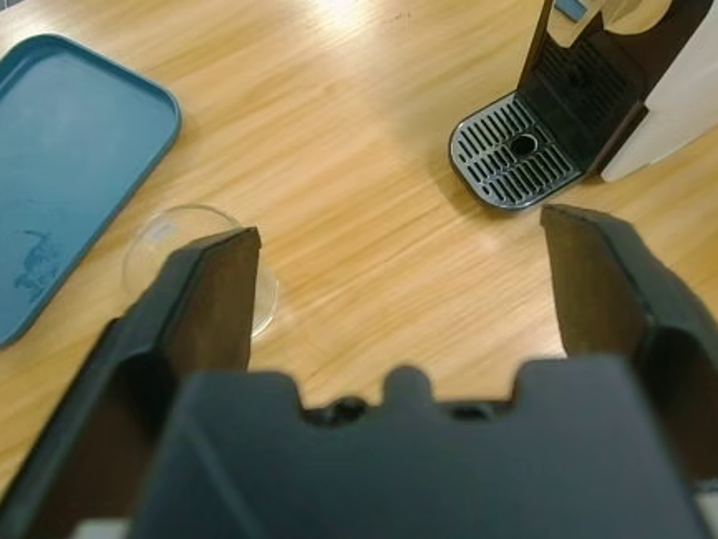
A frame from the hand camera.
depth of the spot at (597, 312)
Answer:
It's about 0.092 metres away.
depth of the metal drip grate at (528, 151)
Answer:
It's about 0.351 metres away.
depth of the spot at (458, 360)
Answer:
It's about 0.334 metres away.
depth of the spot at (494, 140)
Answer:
It's about 0.357 metres away.
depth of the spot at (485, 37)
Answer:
It's about 0.411 metres away.
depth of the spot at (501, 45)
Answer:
It's about 0.407 metres away.
